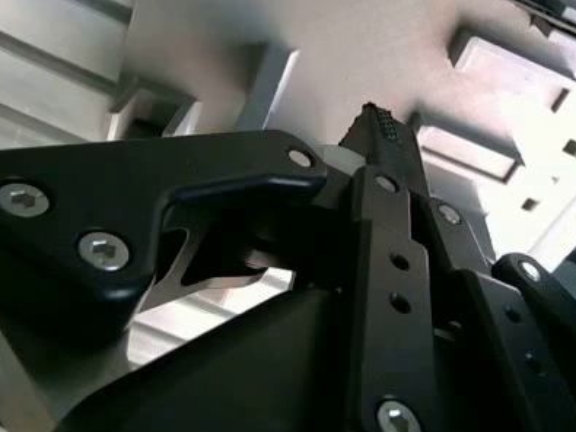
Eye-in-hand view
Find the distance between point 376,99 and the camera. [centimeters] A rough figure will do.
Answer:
28 cm.
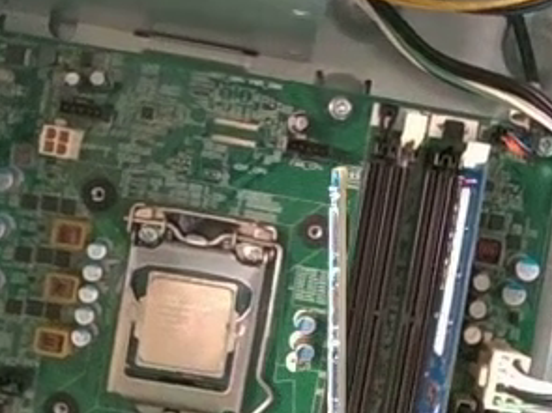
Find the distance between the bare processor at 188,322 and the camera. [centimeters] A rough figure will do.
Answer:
25 cm.
